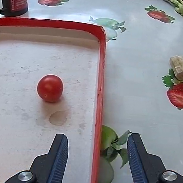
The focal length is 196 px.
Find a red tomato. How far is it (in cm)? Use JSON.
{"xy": [50, 88], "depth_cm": 22.2}
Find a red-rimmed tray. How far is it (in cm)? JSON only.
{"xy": [50, 22], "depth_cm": 31.8}
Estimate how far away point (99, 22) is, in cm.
38.7
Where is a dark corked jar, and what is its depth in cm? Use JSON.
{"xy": [15, 0], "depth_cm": 34.9}
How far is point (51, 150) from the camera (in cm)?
10.7
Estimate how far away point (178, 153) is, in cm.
21.2
